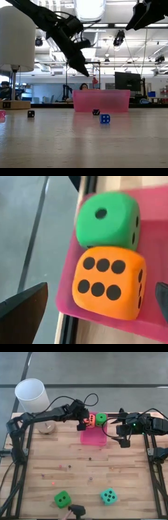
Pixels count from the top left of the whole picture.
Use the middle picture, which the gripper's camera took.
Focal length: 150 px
the orange-red die @ column 108, row 281 lateral side vs the fingertips: Right
gripper-frame up/down to the green die @ column 108, row 220: 0.038 m up
the green die @ column 108, row 220 forward offset from the fingertips along the gripper's axis: 0.105 m
